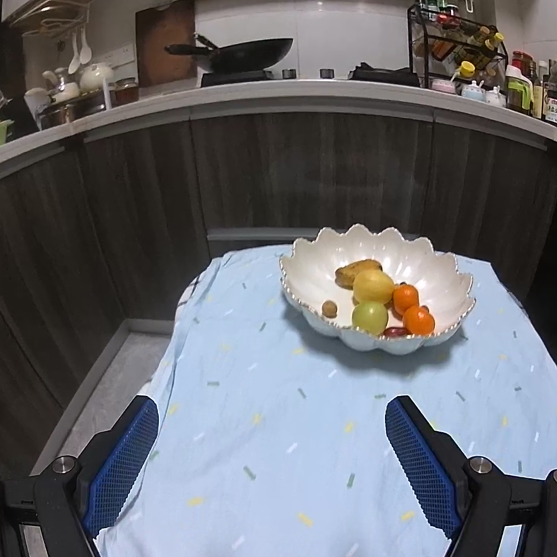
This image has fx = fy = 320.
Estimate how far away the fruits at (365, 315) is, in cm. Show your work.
Real size ≈ 4.7 cm
Opposite edges: (352, 310), (387, 323)
Size in the image = √((387 − 352)² + (323 − 310)²) = 37 px
Distance from the camera = focal length × real size ÷ size in the image = 320 × 4.7 ÷ 37 = 40.6 cm
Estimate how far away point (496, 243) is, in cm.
73.5
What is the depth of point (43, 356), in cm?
69.7
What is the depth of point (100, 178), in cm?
78.2
